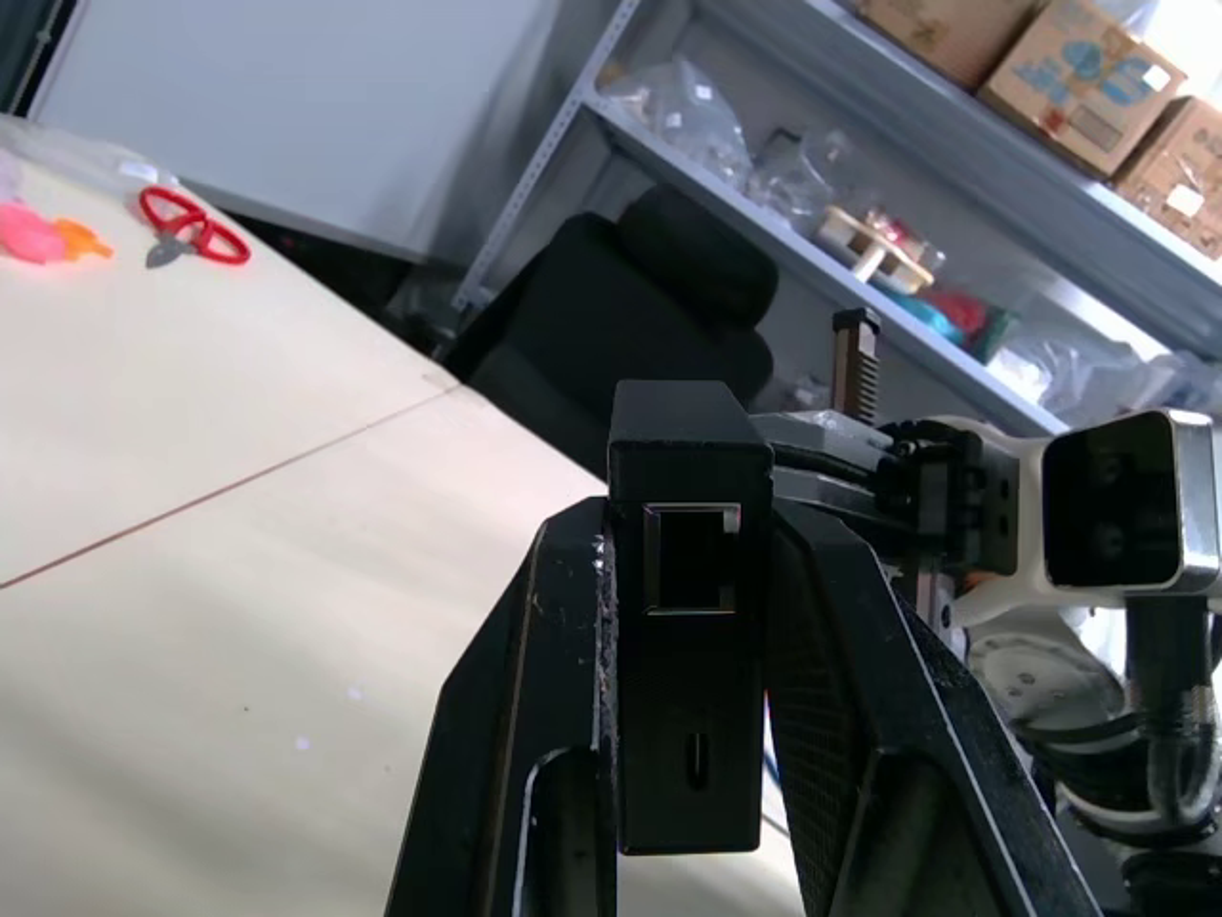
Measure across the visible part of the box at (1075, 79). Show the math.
Physical size ≈ 27.7 cm
Opposite edges: (1019, 38), (1145, 131)
Size in the image = √((1145 - 1019)² + (131 - 38)²) = 157 px
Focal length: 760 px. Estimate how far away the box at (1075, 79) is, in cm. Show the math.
Distance from the camera = focal length · physical size / size in the image = 760 · 27.7 / 157 = 134.1 cm
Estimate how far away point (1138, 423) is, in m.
0.158
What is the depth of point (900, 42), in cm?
135.9
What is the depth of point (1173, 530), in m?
0.150
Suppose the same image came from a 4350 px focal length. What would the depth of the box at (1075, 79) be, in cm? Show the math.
Distance from the camera = focal length · physical size / size in the image = 4350 · 27.7 / 157 = 767.5 cm
